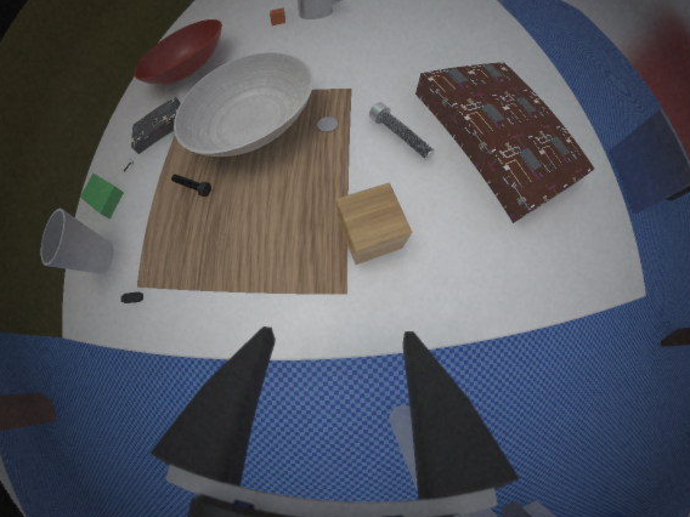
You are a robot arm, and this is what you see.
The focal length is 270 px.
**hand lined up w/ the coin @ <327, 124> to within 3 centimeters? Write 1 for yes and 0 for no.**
0

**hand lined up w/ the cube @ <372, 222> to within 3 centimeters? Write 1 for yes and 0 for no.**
1

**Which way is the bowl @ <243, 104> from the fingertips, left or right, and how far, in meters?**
My estimate is 0.155 meters left.

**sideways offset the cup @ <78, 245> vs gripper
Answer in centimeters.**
Estimate: 31.5 centimeters left.

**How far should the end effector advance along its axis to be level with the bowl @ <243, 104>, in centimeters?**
Around 29.0 centimeters forward.

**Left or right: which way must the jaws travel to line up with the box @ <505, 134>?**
It's right for the box @ <505, 134>.

